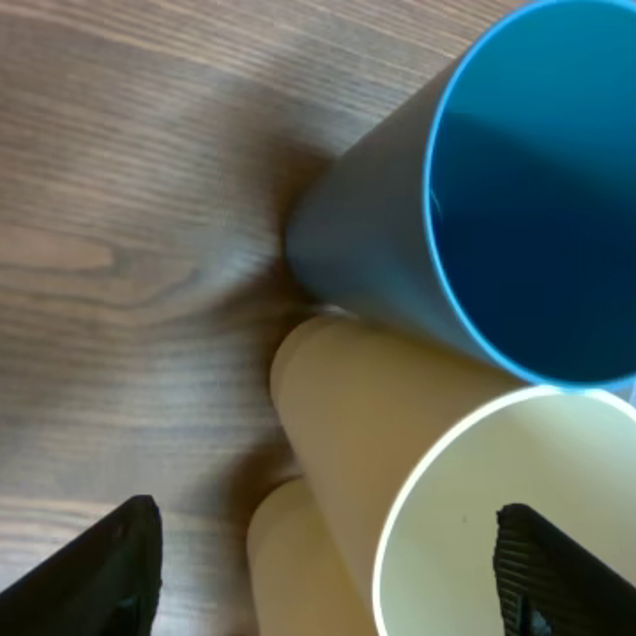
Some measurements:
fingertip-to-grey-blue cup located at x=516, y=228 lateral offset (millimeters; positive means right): +72
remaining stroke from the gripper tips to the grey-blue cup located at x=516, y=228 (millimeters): 146
